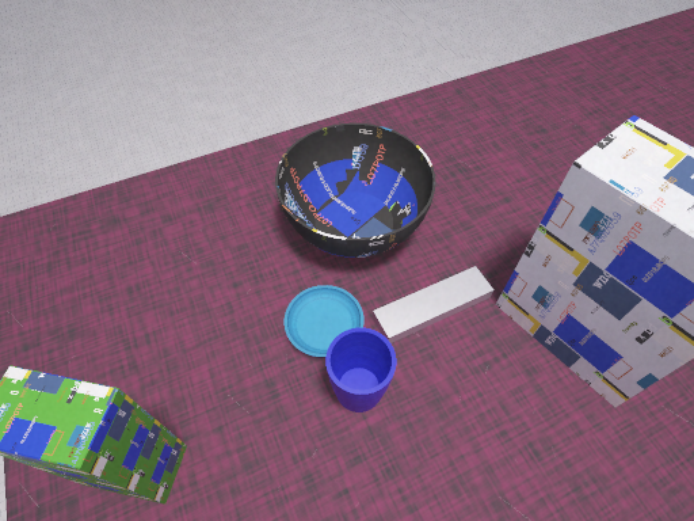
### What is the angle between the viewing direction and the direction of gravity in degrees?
roughly 34 deg

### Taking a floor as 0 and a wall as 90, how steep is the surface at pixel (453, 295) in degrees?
roughly 0 deg

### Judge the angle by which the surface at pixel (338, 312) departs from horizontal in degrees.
roughly 1 deg

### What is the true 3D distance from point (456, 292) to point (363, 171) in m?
roughly 0.195 metres

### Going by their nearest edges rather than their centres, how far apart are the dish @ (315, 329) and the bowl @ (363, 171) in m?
roughly 0.034 metres

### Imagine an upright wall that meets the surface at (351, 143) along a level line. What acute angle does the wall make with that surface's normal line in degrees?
roughly 75 deg

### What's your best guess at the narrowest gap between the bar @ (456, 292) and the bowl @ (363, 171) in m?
roughly 0.053 metres

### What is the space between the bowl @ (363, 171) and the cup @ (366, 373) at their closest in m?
roughly 0.090 metres

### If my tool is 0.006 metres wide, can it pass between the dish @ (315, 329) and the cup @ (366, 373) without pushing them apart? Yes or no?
yes

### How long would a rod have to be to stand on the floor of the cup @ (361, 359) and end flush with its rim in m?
roughly 0.070 metres

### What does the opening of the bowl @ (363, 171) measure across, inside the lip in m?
roughly 0.168 metres

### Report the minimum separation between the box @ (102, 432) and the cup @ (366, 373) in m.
roughly 0.138 metres

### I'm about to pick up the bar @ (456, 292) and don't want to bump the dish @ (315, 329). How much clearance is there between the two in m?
roughly 0.010 metres

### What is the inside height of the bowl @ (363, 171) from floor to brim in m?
roughly 0.078 metres

